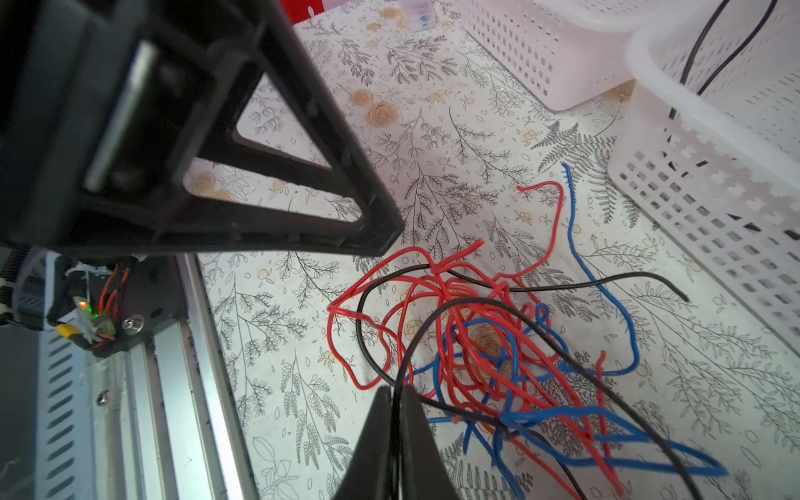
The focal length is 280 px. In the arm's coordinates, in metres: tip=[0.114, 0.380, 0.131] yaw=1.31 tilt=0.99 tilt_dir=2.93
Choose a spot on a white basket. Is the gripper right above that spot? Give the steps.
White basket: pixel (709, 165)
Going straight down, the gripper lands at: (406, 409)
Error right in the image ≈ 0.187 m
Error up in the image ≈ 0.115 m
Image right, in the arm's axes = (cos(yaw), sin(yaw)) = (cos(1.31), sin(1.31)) = (0.258, 0.966)
Image up, in the arm's axes = (-sin(yaw), cos(yaw)) = (-0.966, 0.258)
Move = error right × image right + error up × image up = 0.187 × (0.258, 0.966) + 0.115 × (-0.966, 0.258) = (-0.063, 0.210) m
Goal = tip + move = (0.114, 0.380) + (-0.063, 0.210) = (0.051, 0.590) m
Length of the move = √((-0.063)² + 0.210²) = 0.219 m
Lined up (within 0.02 m)? 0.219 ≥ 0.02, so no
